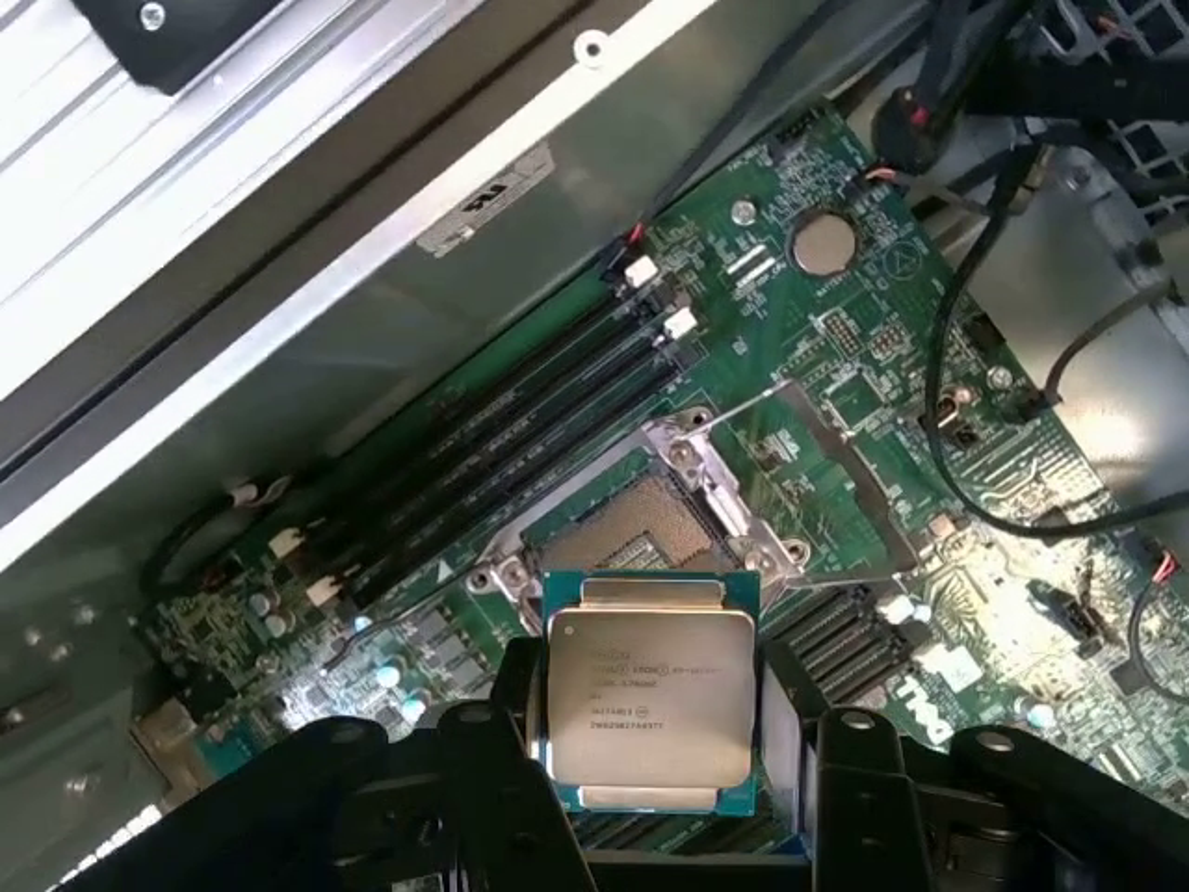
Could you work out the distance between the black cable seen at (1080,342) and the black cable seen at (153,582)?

approx. 26.3 cm

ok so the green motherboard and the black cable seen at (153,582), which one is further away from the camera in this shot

the green motherboard

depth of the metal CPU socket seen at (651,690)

approx. 13.6 cm

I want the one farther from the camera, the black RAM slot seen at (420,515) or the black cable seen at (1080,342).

the black RAM slot

